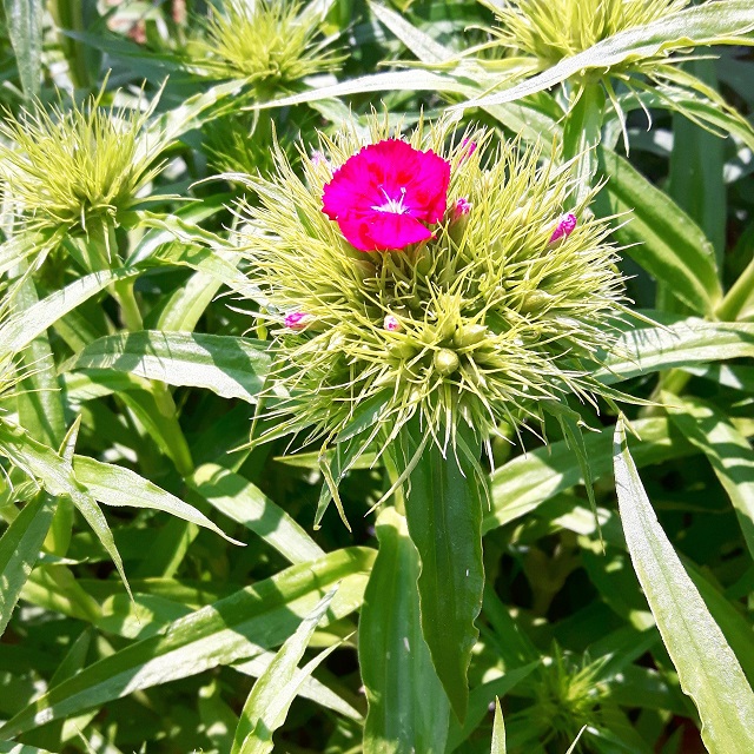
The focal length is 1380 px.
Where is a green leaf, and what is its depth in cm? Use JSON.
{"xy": [445, 549], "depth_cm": 26.6}
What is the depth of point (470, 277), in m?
0.245
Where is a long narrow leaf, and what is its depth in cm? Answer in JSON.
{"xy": [182, 361], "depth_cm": 28.5}
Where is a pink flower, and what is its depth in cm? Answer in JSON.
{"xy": [388, 196], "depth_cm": 23.8}
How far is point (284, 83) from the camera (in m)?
0.343
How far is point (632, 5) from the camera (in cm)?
27.5
